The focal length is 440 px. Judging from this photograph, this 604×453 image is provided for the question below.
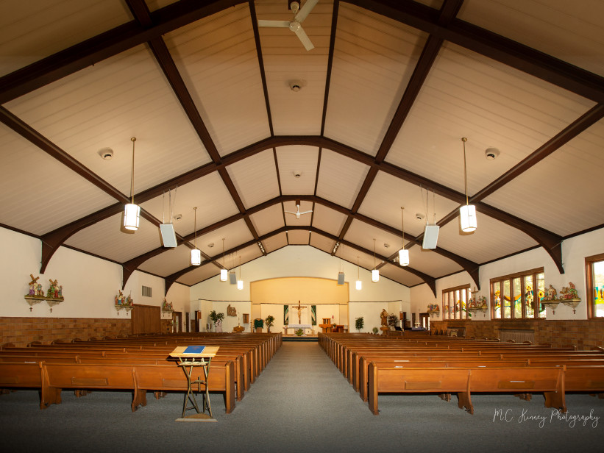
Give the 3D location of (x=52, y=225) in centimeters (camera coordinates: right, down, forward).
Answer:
(-613, -3, 1085)

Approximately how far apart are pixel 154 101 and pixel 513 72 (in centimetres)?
568

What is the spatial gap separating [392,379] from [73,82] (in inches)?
238

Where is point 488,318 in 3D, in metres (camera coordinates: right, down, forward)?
(6.51, 3.21, 15.38)

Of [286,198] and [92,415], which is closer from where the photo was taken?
[92,415]

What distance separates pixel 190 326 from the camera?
79.9ft

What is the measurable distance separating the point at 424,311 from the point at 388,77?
673 inches

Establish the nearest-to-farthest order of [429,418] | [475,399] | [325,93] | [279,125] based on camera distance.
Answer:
[429,418], [475,399], [325,93], [279,125]

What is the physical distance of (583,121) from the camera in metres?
6.51

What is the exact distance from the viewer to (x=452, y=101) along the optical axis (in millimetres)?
7361

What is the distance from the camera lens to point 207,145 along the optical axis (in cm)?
990

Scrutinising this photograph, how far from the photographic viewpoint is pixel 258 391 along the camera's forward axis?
7.39 m

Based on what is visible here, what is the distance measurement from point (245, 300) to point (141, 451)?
70.4 ft

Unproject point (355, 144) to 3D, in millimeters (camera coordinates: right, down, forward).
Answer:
(1286, -1963, 10571)

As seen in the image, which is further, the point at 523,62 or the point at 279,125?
the point at 279,125

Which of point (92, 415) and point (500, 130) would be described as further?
point (500, 130)

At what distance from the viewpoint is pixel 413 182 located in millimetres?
10877

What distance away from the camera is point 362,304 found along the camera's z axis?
25.3 meters

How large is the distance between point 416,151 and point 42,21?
7.15 meters

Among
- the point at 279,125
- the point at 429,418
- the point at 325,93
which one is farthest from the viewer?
the point at 279,125

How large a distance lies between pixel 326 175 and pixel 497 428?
947 cm

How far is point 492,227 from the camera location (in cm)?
1231

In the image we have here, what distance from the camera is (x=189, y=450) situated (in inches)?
163
